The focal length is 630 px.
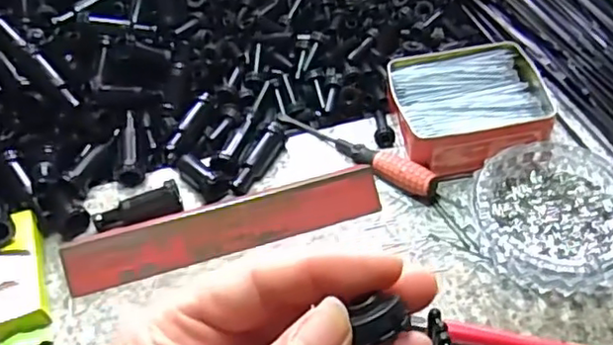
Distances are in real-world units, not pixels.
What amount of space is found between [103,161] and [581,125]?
0.414m

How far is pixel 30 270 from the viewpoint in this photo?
18.45 inches

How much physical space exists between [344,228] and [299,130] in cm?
11.2

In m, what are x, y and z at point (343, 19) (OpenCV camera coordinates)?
(0.037, -0.148, 0.609)

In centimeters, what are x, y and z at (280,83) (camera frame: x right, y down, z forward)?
(-2.3, -8.3, 59.0)

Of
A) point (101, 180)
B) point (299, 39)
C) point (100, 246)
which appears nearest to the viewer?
point (100, 246)

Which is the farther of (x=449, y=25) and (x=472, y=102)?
(x=449, y=25)

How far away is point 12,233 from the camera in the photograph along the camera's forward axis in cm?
48.6

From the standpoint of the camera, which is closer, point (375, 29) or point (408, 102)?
point (408, 102)

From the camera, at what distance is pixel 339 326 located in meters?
0.167

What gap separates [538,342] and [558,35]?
0.328 m

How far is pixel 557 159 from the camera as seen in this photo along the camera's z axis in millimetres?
491

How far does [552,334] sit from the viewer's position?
41.6 cm

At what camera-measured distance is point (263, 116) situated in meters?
0.578

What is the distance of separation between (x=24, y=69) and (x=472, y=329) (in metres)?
0.416

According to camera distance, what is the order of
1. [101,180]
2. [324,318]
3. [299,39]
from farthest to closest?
[299,39], [101,180], [324,318]

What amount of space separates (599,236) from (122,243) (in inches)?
13.63

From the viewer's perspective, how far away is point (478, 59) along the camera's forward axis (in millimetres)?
545

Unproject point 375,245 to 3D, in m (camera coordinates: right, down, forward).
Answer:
(0.052, 0.055, 0.474)

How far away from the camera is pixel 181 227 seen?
481 millimetres

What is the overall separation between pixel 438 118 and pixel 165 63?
242 millimetres

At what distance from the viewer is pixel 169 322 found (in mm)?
185

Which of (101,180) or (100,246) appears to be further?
(101,180)
